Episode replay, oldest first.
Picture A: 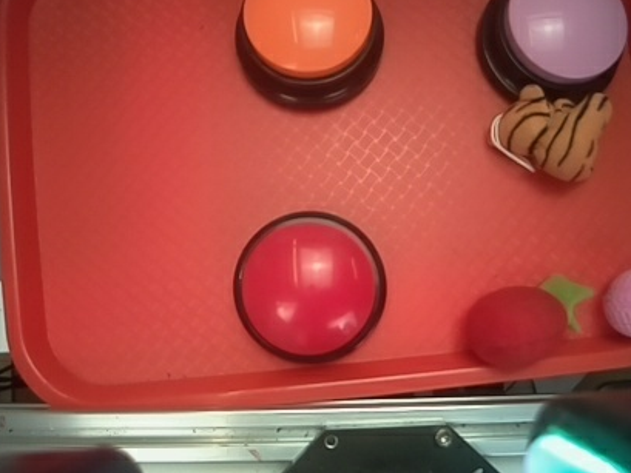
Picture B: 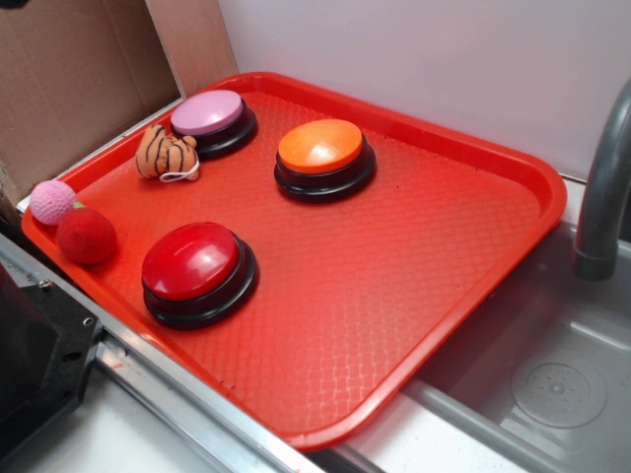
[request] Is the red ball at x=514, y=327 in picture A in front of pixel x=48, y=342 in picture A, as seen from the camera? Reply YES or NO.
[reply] YES
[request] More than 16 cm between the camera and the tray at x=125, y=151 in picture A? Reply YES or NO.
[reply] YES
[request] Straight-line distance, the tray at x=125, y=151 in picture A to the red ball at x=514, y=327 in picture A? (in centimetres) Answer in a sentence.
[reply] The estimated distance from the red ball at x=514, y=327 in picture A to the tray at x=125, y=151 in picture A is 25.3 cm.
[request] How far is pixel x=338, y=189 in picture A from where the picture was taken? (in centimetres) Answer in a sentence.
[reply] The camera is separated from pixel x=338, y=189 in picture A by 31.6 cm.
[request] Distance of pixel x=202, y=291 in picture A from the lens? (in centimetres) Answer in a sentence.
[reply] Relative to the camera, pixel x=202, y=291 in picture A sits at a depth of 31.0 cm.
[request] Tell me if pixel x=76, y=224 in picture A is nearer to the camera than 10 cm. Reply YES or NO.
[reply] NO
